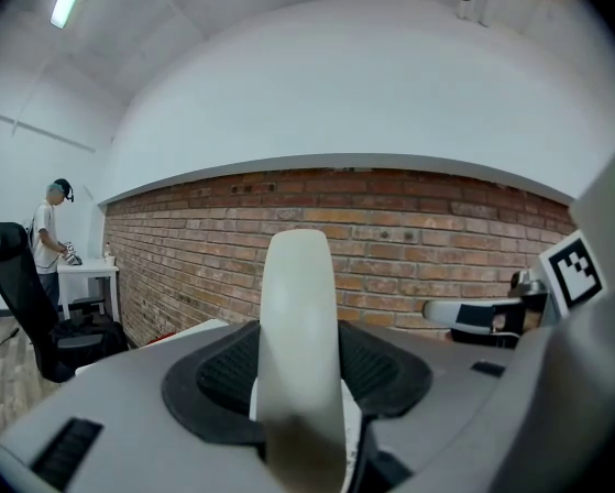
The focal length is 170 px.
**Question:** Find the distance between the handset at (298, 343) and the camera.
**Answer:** 8.7 cm, roughly.

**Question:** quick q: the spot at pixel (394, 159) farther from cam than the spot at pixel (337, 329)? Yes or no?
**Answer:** Yes.

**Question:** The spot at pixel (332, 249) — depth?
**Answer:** Somewhere near 60.1 cm.

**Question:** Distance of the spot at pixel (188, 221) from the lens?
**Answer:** It's about 79.8 cm away.

